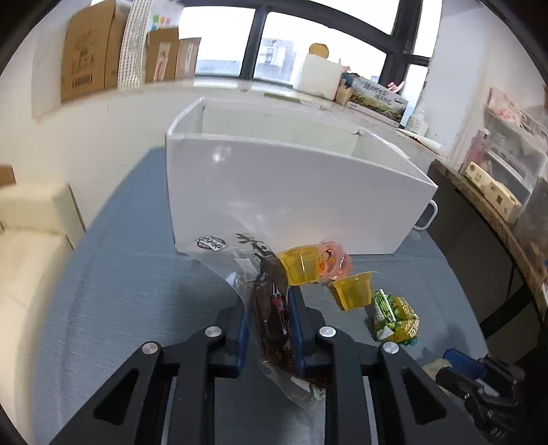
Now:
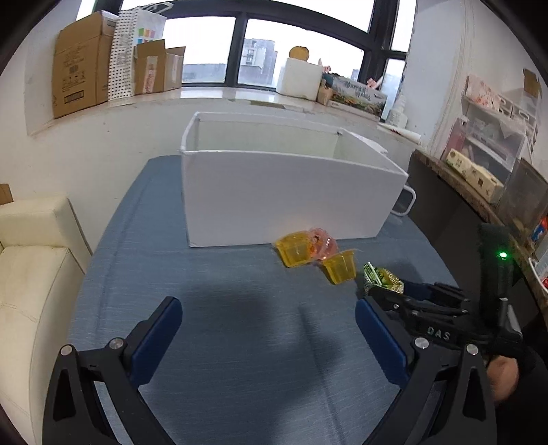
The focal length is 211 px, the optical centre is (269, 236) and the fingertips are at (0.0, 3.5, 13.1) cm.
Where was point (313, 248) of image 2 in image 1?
[323, 265]
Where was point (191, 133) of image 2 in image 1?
[189, 119]
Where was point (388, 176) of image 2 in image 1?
[414, 185]
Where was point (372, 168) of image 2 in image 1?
[397, 173]
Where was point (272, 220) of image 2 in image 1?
[273, 226]
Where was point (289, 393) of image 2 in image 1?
out of view
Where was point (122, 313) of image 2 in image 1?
[93, 323]
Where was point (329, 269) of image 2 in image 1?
[340, 291]
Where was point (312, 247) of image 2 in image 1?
[322, 264]
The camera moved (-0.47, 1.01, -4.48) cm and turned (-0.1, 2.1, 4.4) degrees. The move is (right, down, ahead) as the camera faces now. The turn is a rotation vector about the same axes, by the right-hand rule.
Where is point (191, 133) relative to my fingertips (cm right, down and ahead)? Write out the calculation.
Match in image 1: (189, 119)
Lens distortion: too large to triangulate
Depth ≈ 23.1 cm
Right of the camera ≈ -10.0 cm
Down from the camera ≈ -13.1 cm
From the fingertips = (right, down, depth) − fingertips = (-10.0, -13.1, 23.1) − (0.0, 3.5, 13.1) = (-10.0, -16.6, 10.0) cm
Between the fingers? no
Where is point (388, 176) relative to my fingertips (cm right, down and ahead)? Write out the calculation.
Match in image 1: (414, 185)
Lens distortion: too large to triangulate
Depth ≈ 23.1 cm
Right of the camera ≈ 15.1 cm
Down from the camera ≈ -7.7 cm
From the fingertips = (right, down, depth) − fingertips = (15.1, -7.7, 23.1) − (0.0, 3.5, 13.1) = (15.1, -11.2, 10.0) cm
Between the fingers? no
